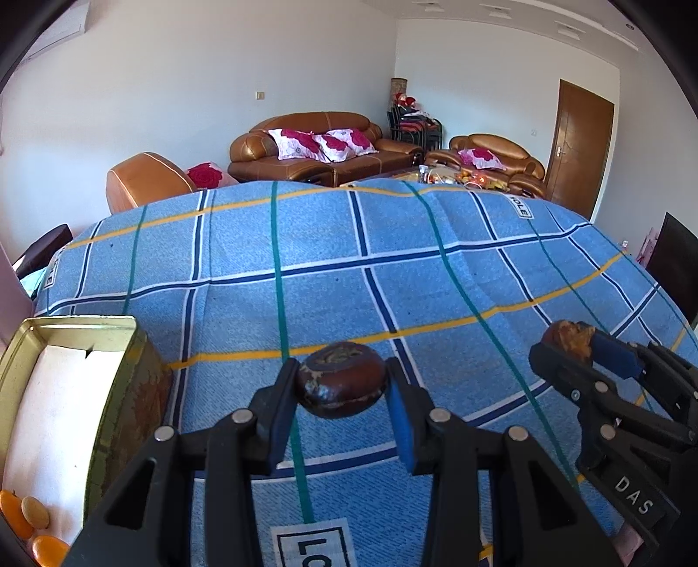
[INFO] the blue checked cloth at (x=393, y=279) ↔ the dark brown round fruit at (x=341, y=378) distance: 6 in.
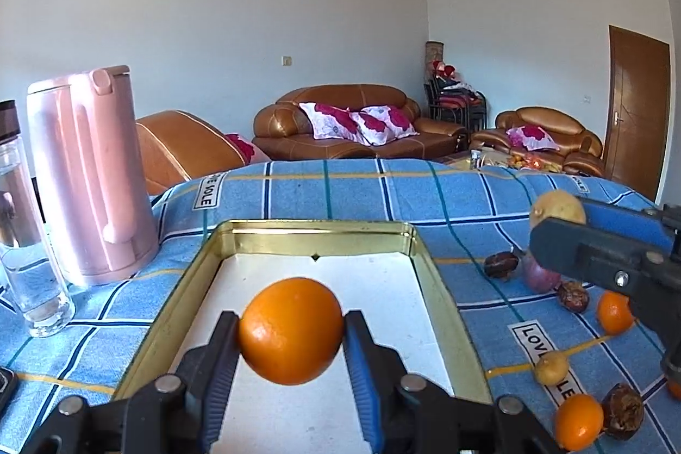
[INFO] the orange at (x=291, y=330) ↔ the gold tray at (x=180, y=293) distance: 6 in.
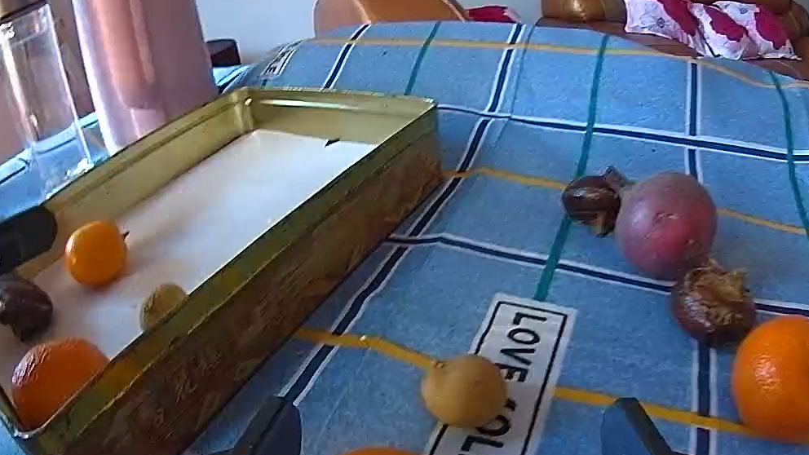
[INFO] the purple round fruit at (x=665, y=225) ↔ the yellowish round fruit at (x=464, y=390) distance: 5 in.
